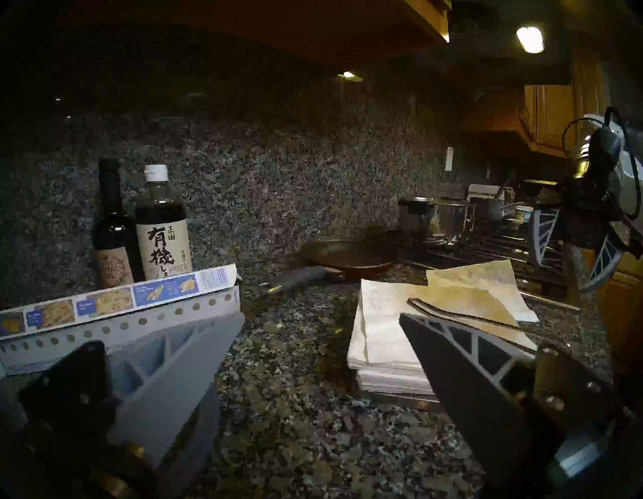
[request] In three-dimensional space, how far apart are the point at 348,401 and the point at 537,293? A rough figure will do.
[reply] Around 41 cm, point to point.
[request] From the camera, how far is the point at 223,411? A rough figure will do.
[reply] That's 19 cm.
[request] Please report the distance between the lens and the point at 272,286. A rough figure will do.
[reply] 28 cm from the camera.
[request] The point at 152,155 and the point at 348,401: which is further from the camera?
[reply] That would be the point at 152,155.
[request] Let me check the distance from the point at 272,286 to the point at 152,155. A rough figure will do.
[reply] My estimate is 31 cm.
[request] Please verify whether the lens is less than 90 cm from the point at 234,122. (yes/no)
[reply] yes
